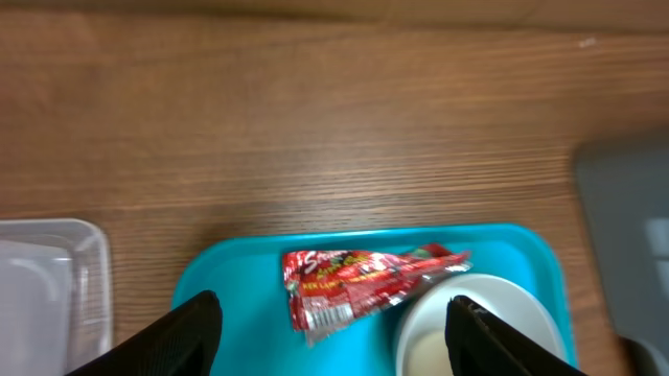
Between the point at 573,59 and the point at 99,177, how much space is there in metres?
0.442

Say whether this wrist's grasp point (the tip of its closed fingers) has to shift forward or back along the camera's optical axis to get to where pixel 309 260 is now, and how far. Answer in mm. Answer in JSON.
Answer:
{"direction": "forward", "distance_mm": 157}

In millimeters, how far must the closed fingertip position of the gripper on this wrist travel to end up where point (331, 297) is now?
156

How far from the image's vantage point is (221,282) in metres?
0.250

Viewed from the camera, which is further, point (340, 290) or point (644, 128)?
point (644, 128)

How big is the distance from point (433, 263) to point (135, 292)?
0.218 meters

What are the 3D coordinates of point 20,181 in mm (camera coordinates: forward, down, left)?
(243, -6, 229)

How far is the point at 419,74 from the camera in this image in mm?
309

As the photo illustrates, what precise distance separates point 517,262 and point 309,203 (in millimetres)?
184

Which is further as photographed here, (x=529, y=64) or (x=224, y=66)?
(x=529, y=64)

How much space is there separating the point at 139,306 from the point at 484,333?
0.247m

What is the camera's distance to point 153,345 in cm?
6.3

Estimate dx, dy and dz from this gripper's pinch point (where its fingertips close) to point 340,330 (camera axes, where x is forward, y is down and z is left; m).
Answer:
(0.163, 0.074, -0.004)

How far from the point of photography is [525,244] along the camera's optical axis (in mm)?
282

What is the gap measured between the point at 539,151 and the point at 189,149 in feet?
1.014

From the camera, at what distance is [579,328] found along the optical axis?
0.291 metres

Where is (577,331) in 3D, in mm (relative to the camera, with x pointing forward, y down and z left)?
(290, 123, -208)

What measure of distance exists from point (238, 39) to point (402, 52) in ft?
0.478

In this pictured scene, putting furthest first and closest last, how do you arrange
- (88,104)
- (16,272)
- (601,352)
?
(601,352) > (88,104) > (16,272)

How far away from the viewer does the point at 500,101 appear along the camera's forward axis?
317 mm

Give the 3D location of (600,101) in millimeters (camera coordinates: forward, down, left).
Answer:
(335, -87, -264)

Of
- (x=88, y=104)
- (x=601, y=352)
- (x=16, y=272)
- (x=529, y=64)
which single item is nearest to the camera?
(x=16, y=272)

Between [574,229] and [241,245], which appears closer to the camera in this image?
[241,245]

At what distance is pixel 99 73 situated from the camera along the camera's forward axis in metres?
0.264

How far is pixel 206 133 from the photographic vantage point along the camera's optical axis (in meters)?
0.269

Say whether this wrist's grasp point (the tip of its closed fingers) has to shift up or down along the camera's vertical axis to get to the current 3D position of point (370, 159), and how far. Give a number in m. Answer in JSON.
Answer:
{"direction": "up", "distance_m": 0.059}

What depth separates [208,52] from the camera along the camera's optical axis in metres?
0.280
